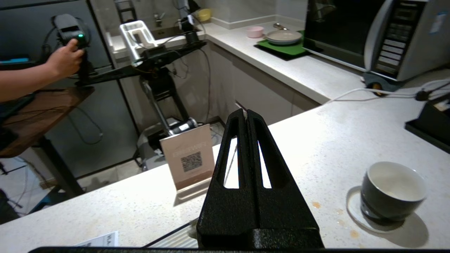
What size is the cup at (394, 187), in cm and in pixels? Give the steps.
Physical size ~ 11.5 cm
Opposite edges: (380, 223), (403, 165)
Size in the image = sqrt((403 - 380)**2 + (223 - 165)**2) = 62 px
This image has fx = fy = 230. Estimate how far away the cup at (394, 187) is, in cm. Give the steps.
Depth = focal length * physical size / size in the image = 230 * 11.5 / 62 = 42.7 cm
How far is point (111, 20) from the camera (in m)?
1.520
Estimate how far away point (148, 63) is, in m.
1.191
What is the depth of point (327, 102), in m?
0.776
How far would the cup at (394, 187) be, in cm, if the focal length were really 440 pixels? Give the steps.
Depth = focal length * physical size / size in the image = 440 * 11.5 / 62 = 81.6 cm
